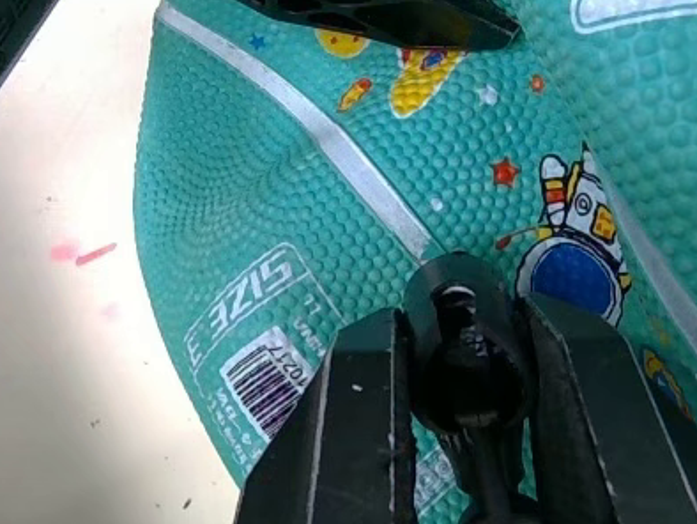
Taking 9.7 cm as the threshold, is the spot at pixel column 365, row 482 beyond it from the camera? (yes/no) no
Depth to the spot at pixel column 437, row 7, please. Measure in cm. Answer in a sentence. In this image, the depth of the spot at pixel column 437, row 7 is roughly 11 cm.
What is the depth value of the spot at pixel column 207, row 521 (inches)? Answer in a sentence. Along the camera's viewing axis, the spot at pixel column 207, row 521 is 8 in out.
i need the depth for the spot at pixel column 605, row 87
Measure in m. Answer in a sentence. In this image, the depth of the spot at pixel column 605, row 87 is roughly 0.08 m.
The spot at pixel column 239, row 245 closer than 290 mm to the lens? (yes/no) yes
